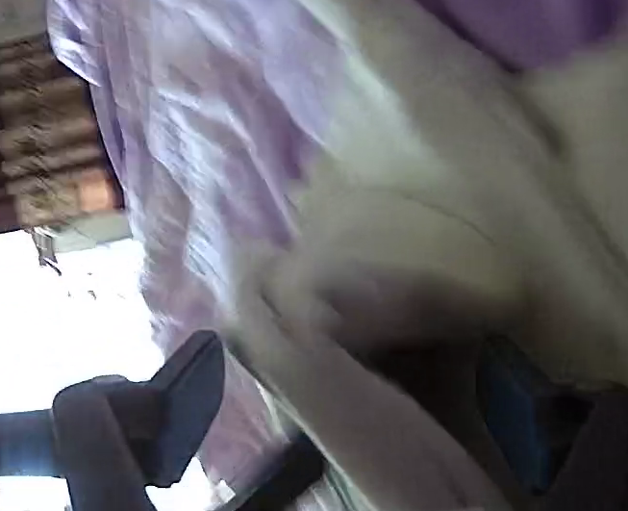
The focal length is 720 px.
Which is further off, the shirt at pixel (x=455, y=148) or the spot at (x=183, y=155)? The spot at (x=183, y=155).
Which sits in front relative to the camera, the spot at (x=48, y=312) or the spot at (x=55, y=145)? The spot at (x=55, y=145).
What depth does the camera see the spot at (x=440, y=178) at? Approx. 135 mm.
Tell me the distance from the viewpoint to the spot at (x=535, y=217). Approx. 121 mm.
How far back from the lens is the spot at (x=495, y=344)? Approx. 120 mm.
